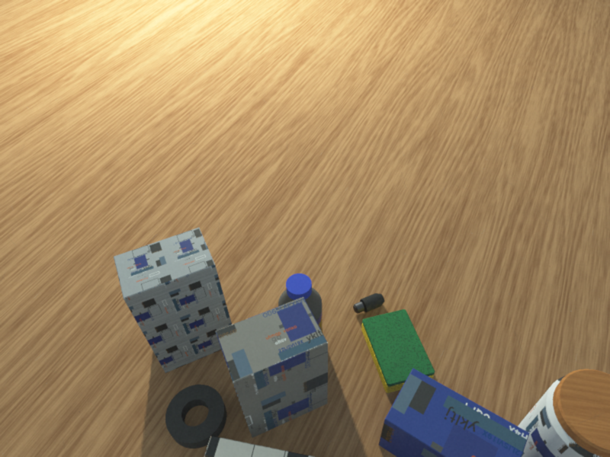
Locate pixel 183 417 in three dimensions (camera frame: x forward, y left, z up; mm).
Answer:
(561, 146, -227)

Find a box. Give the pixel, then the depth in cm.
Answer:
(277, 365), 45.1 cm

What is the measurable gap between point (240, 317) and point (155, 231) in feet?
0.759

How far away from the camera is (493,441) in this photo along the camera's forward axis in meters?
0.463

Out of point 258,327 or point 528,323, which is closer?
point 258,327

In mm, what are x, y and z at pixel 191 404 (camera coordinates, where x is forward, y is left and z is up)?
(571, 139, -216)

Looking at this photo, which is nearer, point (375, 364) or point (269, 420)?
point (269, 420)

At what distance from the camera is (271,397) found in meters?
0.496

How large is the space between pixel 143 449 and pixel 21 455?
14.3 centimetres

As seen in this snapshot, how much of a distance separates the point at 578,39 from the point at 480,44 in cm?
25.0

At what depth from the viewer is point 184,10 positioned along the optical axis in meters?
1.392

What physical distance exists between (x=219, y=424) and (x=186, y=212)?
38.4 centimetres

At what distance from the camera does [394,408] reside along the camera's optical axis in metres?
0.488

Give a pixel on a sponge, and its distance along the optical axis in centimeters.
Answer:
(395, 348), 59.4 centimeters

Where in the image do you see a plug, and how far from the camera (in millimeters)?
[369,303], 649 millimeters

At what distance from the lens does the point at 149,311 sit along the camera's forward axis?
0.513 meters

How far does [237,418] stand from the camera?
1.858 ft

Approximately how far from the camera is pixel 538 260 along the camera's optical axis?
715mm

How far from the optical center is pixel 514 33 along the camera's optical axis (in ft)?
4.011

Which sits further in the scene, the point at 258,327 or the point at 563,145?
the point at 563,145
